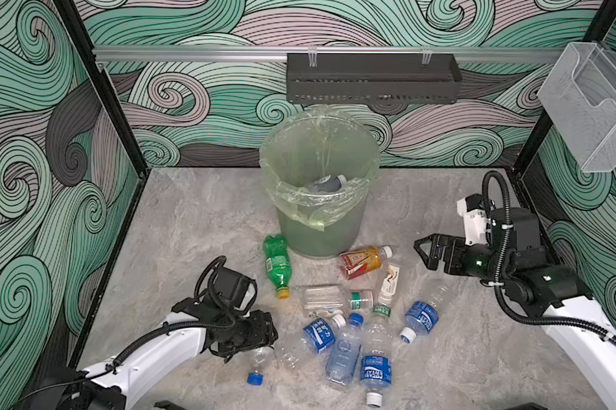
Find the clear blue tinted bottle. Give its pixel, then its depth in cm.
(344, 355), 81.4 cm
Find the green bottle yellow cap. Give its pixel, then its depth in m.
(279, 269), 0.946 m
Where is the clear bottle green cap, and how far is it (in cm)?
(318, 299), 94.7 cm
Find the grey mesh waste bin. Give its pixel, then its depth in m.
(318, 163), 1.044 m
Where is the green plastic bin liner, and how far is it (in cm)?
(317, 160), 103.8 cm
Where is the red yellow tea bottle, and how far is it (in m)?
(355, 264), 0.956 m
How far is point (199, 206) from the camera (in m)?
1.145
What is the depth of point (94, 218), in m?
1.018
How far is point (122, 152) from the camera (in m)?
1.167
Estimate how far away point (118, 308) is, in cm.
94.5
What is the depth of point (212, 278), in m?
0.704
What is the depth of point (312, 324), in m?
0.859
